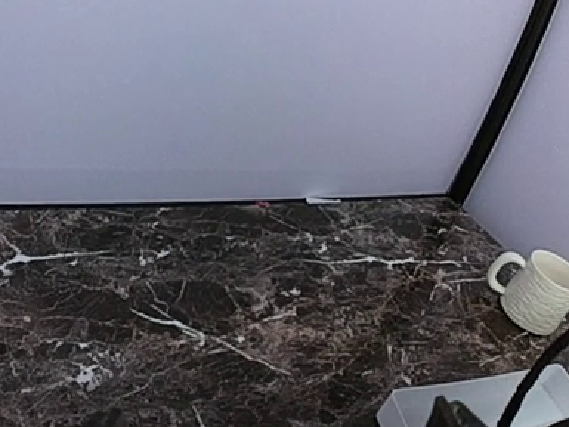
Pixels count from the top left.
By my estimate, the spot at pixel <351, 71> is 27.5 inches from the camera.
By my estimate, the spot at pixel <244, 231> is 25.8 inches from the camera.
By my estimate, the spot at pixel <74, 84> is 20.7 inches from the camera.
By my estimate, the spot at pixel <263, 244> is 25.4 inches from the camera.
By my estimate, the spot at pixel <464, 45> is 30.5 inches from the camera.
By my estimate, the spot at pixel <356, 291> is 24.6 inches from the camera.
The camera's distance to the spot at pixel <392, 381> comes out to 20.1 inches.
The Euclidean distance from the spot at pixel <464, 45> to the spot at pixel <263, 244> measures 18.6 inches.
